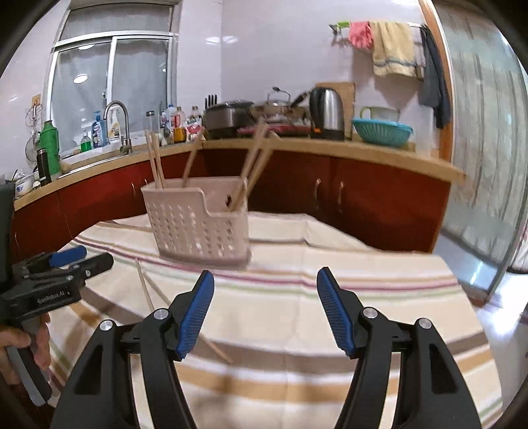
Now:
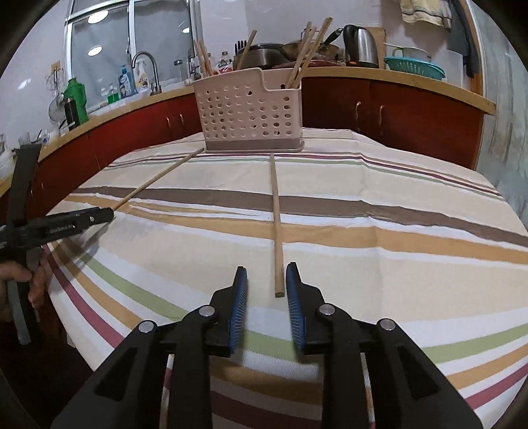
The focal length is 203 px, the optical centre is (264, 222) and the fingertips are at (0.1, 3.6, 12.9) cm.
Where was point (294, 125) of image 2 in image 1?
[237, 246]
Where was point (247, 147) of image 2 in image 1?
[194, 262]
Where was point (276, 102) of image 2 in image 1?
[218, 226]
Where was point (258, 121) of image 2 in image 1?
[202, 241]
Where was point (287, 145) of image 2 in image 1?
[232, 264]
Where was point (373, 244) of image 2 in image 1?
[283, 398]
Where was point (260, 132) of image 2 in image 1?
[205, 251]
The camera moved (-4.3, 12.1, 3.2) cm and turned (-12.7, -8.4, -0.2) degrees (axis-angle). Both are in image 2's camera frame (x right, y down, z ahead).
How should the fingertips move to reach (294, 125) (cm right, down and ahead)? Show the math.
Same point in image 1: (237, 246)
Lens distortion: too large to triangulate
Estimated depth ≈ 29.2 cm
Right of the camera ≈ 4.7 cm
Down from the camera ≈ -15.3 cm
Offset = (right, down, depth) - fingertips = (4.7, -15.3, 29.2) - (0.1, 3.6, 12.9) = (4.6, -18.9, 16.3) cm
Between the fingers? no
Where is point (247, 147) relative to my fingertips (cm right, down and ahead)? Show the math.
Same point in image 1: (194, 262)
Lens distortion: too large to triangulate
Estimated depth ≈ 33.1 cm
Right of the camera ≈ -3.0 cm
Down from the camera ≈ -12.8 cm
Offset = (right, down, depth) - fingertips = (-3.0, -12.8, 33.1) - (0.1, 3.6, 12.9) = (-3.1, -16.4, 20.2) cm
Between the fingers? no
